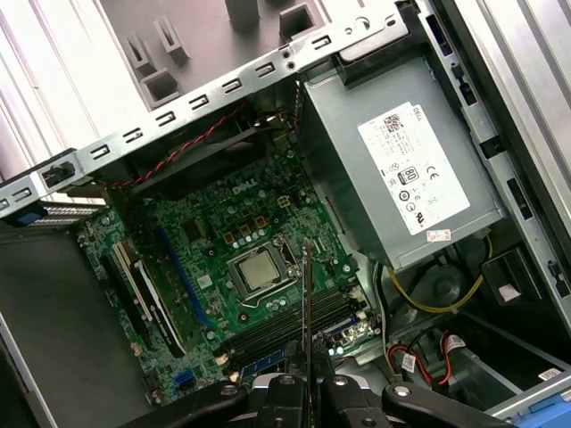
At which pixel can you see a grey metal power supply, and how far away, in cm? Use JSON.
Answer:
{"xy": [401, 160], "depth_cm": 22.4}

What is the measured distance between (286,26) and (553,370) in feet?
1.193

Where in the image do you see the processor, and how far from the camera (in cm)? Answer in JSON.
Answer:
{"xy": [260, 272], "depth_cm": 36.1}

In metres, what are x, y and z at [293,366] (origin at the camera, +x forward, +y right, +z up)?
(0.126, 0.003, -0.053)

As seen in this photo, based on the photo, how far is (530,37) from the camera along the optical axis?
0.646 feet

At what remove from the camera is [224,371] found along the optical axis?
1.186 ft

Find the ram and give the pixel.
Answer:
[308, 308]

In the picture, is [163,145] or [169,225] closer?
[163,145]

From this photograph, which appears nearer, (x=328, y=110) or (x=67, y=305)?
(x=328, y=110)

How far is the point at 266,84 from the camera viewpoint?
211mm

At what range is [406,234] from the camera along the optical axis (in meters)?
0.224

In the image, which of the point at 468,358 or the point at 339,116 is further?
the point at 468,358

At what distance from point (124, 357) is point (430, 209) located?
317 millimetres

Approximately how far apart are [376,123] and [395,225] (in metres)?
0.066

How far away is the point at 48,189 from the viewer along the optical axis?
21.0 cm

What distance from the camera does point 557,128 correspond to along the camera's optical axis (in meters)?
0.202

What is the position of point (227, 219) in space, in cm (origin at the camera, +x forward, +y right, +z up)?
(36.6, -5.9, -0.1)

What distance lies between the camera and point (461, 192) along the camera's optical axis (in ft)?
0.733

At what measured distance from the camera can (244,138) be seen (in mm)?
225

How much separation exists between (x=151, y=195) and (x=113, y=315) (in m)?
0.182
